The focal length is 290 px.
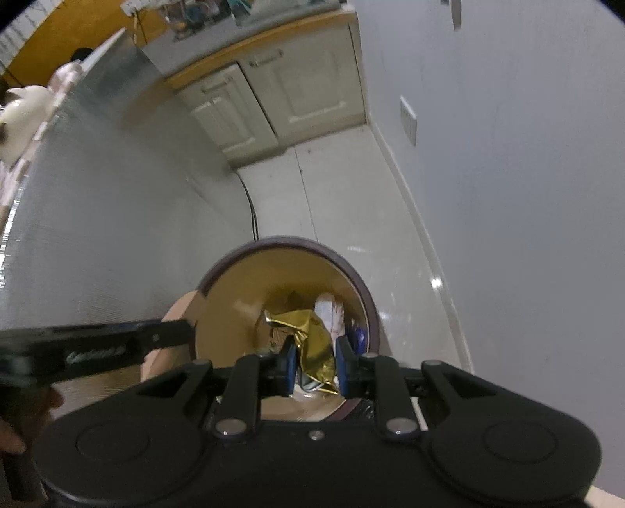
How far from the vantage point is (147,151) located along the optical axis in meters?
0.493

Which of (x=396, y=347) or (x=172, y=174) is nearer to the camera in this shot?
(x=172, y=174)

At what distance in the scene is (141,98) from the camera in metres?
0.484

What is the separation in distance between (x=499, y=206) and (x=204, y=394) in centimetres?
42.3

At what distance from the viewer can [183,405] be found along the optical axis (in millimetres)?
61

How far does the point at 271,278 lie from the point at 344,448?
40.0cm

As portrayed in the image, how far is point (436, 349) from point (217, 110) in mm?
991

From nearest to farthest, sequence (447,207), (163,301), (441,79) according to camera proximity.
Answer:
(441,79)
(163,301)
(447,207)

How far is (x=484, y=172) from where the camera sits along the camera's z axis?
36.1 centimetres

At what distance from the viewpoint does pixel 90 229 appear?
12.76 inches

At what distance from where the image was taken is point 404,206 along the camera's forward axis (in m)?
0.894

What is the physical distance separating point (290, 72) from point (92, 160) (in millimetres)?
659

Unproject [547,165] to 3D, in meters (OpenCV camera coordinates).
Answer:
(0.234, -0.108, 0.215)

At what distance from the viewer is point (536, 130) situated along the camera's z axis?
0.209 metres

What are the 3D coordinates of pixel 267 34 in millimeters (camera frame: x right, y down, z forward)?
(-144, -656, 598)

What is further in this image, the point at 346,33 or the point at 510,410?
the point at 346,33

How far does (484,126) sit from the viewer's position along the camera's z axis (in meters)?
0.309

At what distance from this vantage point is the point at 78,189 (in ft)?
1.008

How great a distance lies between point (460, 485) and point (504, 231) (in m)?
0.419

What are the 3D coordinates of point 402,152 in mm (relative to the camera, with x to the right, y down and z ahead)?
(235, -337, 753)

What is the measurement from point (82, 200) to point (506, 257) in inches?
25.21

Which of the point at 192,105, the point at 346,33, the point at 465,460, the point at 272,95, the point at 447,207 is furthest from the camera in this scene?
the point at 272,95
